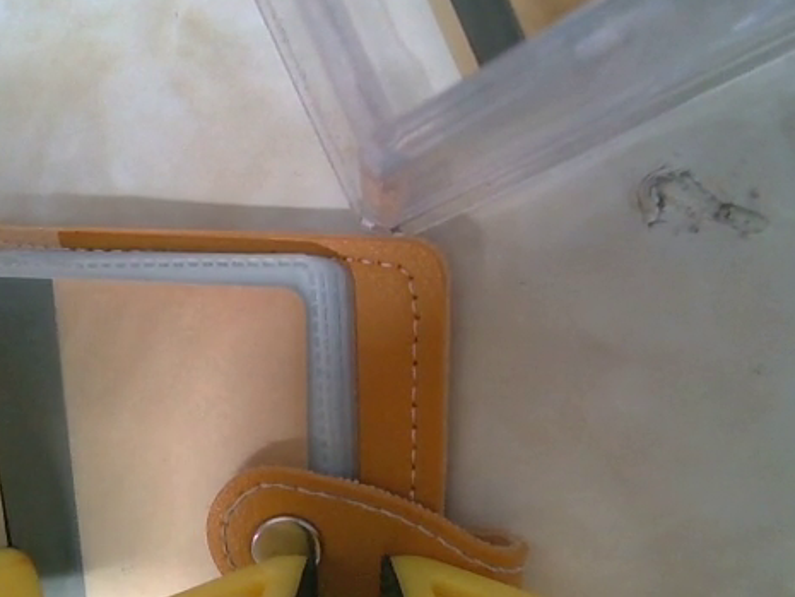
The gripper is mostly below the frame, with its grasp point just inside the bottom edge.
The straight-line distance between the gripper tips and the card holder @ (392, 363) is 3.3 cm.
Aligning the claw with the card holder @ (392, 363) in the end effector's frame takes 0.5 cm right and 3.2 cm up.
